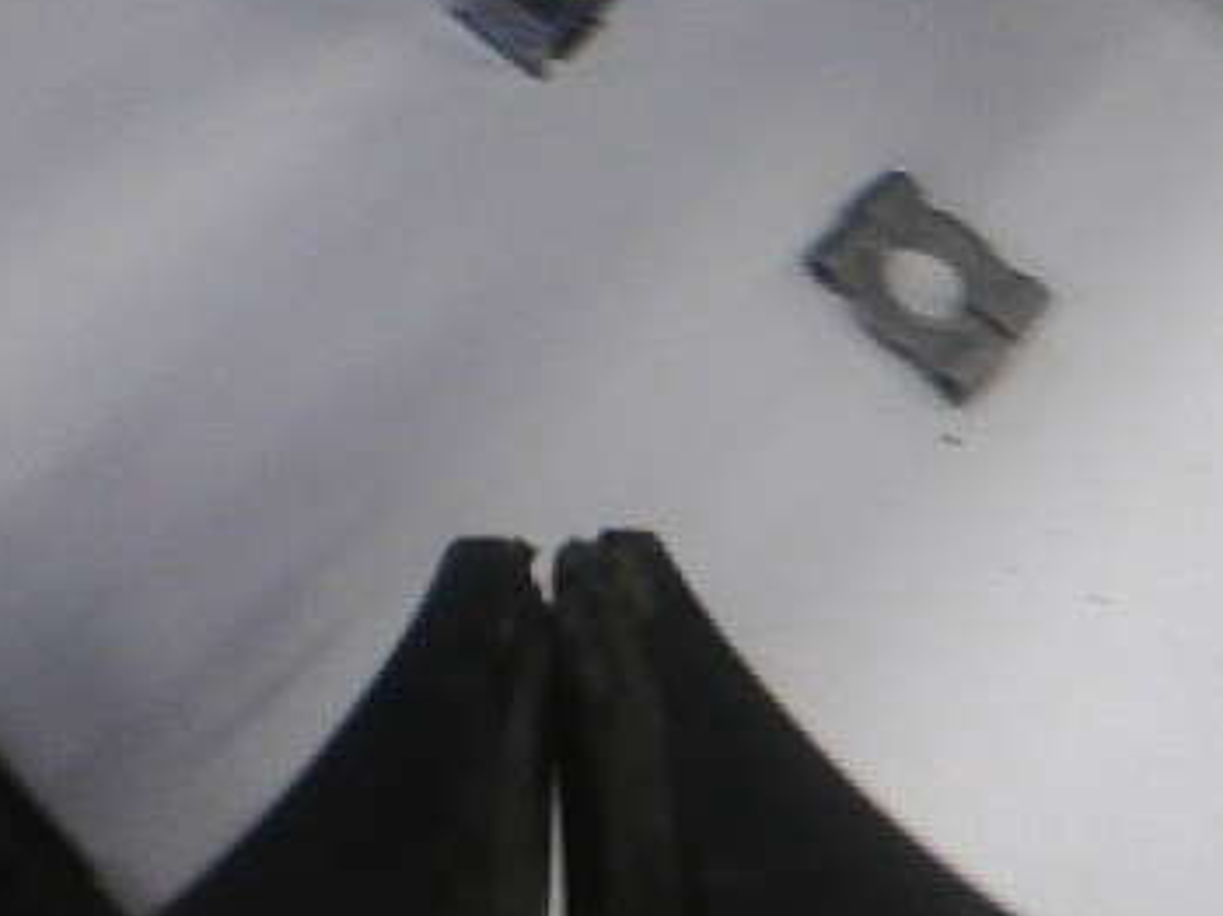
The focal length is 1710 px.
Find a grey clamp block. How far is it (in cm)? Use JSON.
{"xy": [955, 347], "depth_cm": 42.5}
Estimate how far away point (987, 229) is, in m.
0.457
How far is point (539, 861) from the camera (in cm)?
9.6
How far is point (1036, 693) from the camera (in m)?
0.394
